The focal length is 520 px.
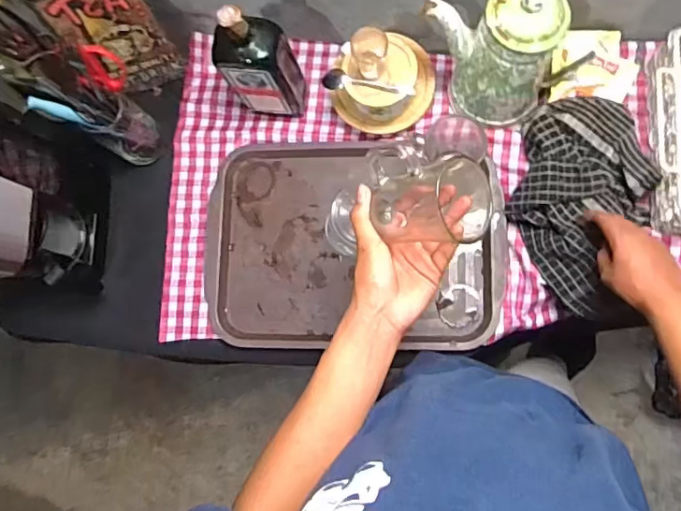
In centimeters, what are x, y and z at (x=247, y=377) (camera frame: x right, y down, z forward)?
(-25.8, 34.2, 148.1)

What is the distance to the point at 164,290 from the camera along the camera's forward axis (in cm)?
81.5

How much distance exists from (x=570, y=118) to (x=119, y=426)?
1475mm

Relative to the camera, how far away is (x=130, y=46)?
794mm

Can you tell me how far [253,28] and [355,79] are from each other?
0.14m

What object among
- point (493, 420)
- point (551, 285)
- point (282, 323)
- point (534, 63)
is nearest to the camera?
point (493, 420)

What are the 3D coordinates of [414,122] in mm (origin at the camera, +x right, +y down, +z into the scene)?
(112, -200, 780)

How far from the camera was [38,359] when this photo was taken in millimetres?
1617

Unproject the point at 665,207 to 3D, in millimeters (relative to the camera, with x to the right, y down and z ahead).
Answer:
(423, -63, 654)

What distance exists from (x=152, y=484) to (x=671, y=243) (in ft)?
4.67

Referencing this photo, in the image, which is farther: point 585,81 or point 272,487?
point 585,81

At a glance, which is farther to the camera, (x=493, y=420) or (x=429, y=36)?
(x=429, y=36)

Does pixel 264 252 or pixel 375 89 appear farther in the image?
pixel 264 252

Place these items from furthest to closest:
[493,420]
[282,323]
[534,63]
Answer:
[282,323] → [534,63] → [493,420]

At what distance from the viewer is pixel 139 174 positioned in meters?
0.85

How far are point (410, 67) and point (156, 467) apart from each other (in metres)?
1.31

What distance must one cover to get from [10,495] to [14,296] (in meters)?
1.02

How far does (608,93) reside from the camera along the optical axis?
705 millimetres

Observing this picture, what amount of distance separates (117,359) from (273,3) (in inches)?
47.17

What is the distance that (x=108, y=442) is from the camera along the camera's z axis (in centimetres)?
157.2

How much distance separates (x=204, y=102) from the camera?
85.6 cm

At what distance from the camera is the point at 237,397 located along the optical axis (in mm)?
1489

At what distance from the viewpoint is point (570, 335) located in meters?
1.41
